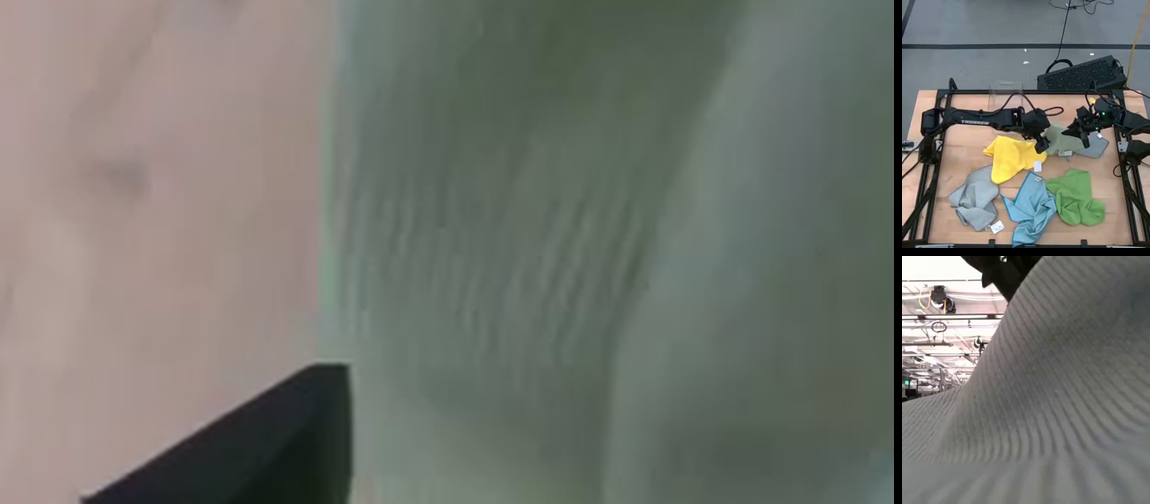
Operator: camera to the pale green cloth near (820, 112) distance pls
Robot: Looking through the camera, the pale green cloth near (820, 112) is about 85 mm away.
Operator: Which of these two is further from the camera: the point at (719, 454), the point at (226, 187)?
Robot: Between the point at (719, 454) and the point at (226, 187), the more distant from the lens is the point at (226, 187).
Operator: between the point at (364, 346) and the point at (198, 398) which is further from camera
Robot: Of the two, the point at (364, 346) and the point at (198, 398), the farther is the point at (198, 398).
Operator: the point at (281, 474) further from lens than the point at (25, 253)
Robot: no
Operator: In the actual world, the pale green cloth near (820, 112) is how far from the point at (25, 253)?
Robot: Going straight from the pale green cloth near (820, 112) to the point at (25, 253) covers 187 mm.
Operator: depth from camera for the point at (256, 185)
Robot: From the viewpoint of this photo, the point at (256, 185) is 241 mm away.
Operator: Based on this photo, what's the distance between the point at (256, 185) and the point at (719, 454)?
Robot: The 3D distance between the point at (256, 185) and the point at (719, 454) comes to 157 mm.
